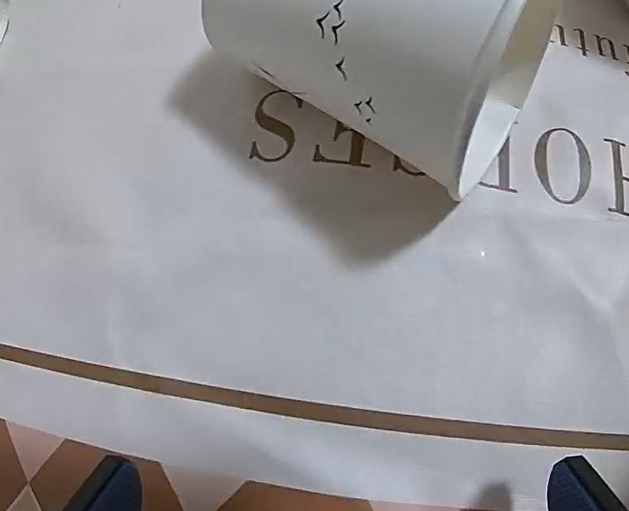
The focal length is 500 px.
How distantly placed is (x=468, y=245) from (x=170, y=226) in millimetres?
90

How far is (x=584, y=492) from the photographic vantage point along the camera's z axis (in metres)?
0.084

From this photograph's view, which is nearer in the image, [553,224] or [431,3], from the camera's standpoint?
[431,3]

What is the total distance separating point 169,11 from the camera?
0.592ft

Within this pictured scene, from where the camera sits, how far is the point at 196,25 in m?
0.176

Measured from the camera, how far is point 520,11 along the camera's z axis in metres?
0.086

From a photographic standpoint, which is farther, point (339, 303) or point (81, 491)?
point (339, 303)

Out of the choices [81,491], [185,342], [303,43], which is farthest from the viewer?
[185,342]

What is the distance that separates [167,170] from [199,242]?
1.14 inches

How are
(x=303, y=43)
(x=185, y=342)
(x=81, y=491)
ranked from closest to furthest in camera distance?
(x=81, y=491) < (x=303, y=43) < (x=185, y=342)

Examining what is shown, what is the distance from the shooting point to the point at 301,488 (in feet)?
0.402

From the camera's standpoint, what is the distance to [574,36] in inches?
6.48

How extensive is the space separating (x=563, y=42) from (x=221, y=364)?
172mm

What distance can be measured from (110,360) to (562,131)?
16.5cm

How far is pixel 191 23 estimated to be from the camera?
0.177 m

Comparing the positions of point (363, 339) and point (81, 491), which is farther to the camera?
point (363, 339)

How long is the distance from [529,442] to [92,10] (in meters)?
0.239

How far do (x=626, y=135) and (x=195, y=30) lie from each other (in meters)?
0.166

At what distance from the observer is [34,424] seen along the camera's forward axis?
5.21 inches

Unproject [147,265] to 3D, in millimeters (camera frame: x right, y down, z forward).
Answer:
(-51, 2, 146)

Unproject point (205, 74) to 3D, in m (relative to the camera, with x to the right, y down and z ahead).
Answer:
(-0.040, -0.066, 0.167)

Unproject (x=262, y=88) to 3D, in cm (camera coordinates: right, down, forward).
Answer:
(-1.8, -5.8, 16.3)

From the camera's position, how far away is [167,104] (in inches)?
6.47
